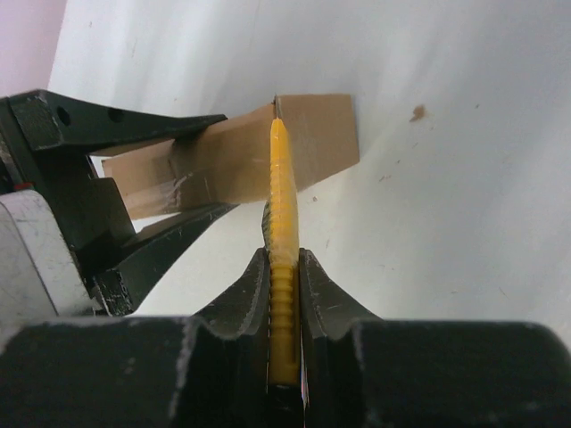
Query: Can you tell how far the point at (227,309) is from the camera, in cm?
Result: 8.3
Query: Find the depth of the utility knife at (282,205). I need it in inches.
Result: 5.2
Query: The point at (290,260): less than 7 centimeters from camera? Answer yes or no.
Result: no
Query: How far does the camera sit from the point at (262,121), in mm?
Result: 186
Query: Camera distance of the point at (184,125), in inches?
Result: 7.9
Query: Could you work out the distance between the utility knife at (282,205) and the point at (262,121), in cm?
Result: 7.1
